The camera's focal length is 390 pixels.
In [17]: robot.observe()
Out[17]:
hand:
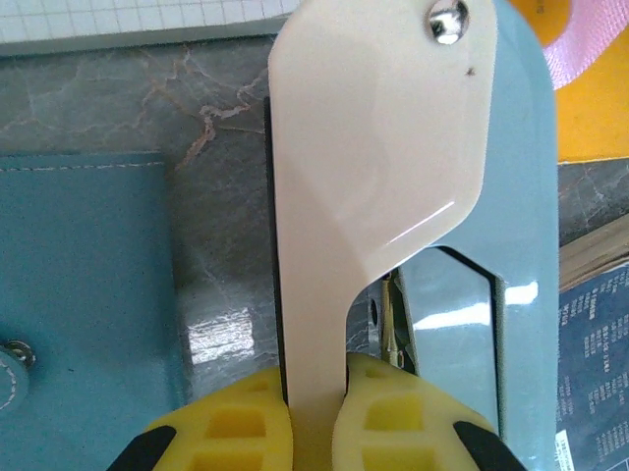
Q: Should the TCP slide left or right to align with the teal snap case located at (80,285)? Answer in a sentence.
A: Horizontally, the teal snap case located at (80,285) is offset from the gripper to the left.
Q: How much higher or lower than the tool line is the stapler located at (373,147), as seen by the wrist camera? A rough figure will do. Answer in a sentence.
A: The tool-frame vertical offset from the gripper line to the stapler located at (373,147) comes out to 0.06 m up.
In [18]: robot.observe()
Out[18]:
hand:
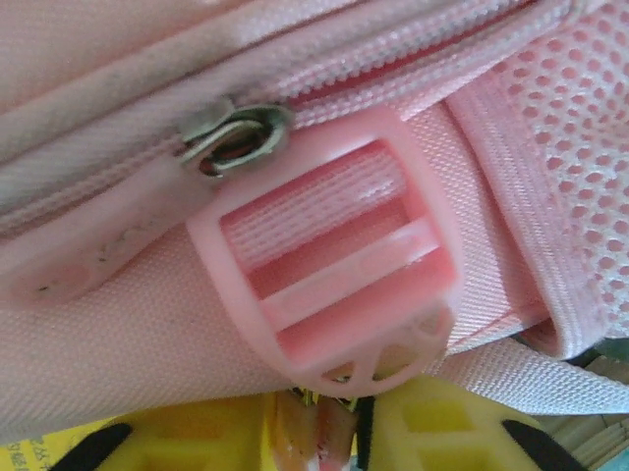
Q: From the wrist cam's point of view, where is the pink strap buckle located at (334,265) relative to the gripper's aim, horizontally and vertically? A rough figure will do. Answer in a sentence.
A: Lining the jaws up with the pink strap buckle located at (334,265) requires a translation of 0.00 m right and 0.04 m up.
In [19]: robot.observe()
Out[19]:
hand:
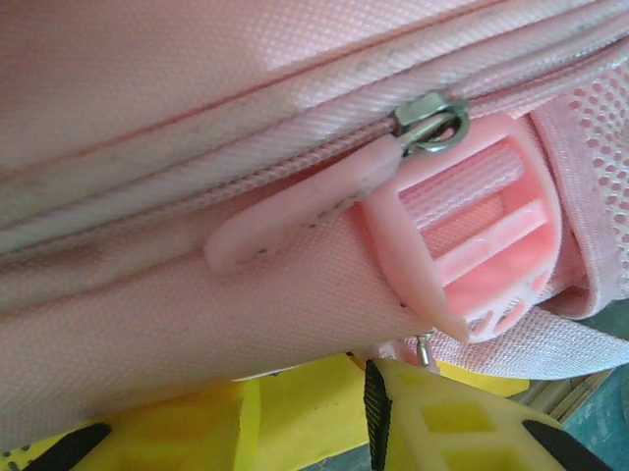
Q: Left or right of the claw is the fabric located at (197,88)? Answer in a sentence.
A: With the gripper as reference, the fabric located at (197,88) sits to the left.
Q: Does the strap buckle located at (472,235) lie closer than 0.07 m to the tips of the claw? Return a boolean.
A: True
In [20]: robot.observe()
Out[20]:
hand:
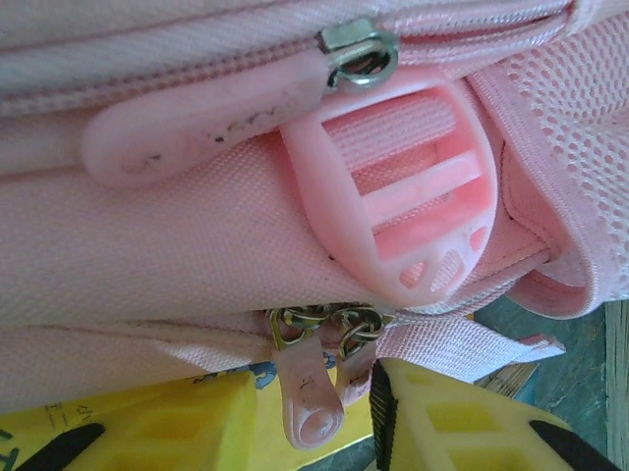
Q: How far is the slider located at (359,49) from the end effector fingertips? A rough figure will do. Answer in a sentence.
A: The straight-line distance between the gripper tips and the slider located at (359,49) is 0.07 m.
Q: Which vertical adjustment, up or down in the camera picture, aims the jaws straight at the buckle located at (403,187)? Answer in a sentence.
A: In the camera picture, the vertical way to aim at the buckle located at (403,187) is up.
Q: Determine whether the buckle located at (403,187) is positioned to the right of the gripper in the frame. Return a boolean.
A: True
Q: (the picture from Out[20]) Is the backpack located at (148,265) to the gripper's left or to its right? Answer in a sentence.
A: Relative to the gripper, the backpack located at (148,265) is on the left.
